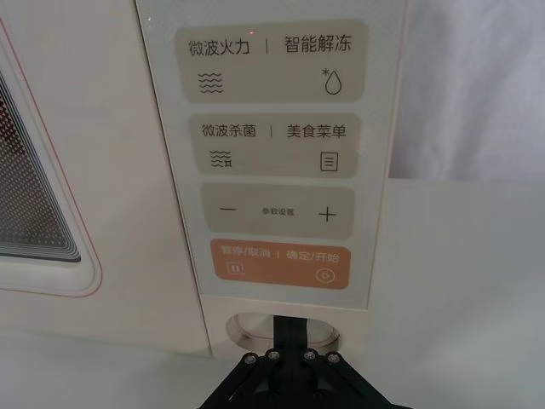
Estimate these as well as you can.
Input: Say which is more distant from the camera: pixel column 508, row 74 or pixel column 494, row 373.
Output: pixel column 508, row 74
Input: What depth would a depth sensor at the camera report for pixel column 429, row 250? Round it.
Output: 28 centimeters
Input: Which of pixel column 436, row 124 and pixel column 15, row 342 is at the greater distance from the camera?
Output: pixel column 436, row 124
Input: distance pixel column 429, row 250 and pixel column 436, row 124
Round it.
Output: 22 centimeters
Input: What's the z-distance of pixel column 31, row 376 from the camera? Round it.
Output: 20 centimeters
Input: I'd like the distance from the camera to pixel column 205, row 364. Round it.
Output: 20 centimeters
